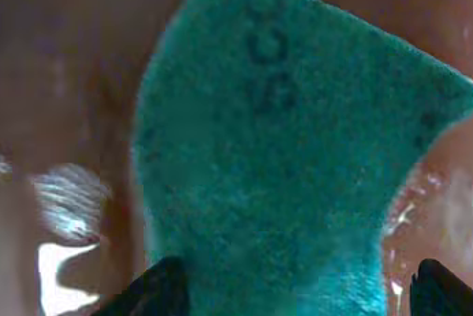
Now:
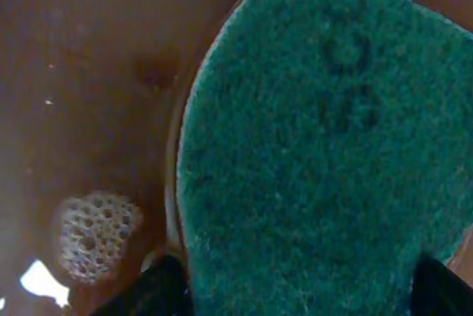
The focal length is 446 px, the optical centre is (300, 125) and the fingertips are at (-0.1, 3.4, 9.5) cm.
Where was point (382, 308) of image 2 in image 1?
[309, 265]
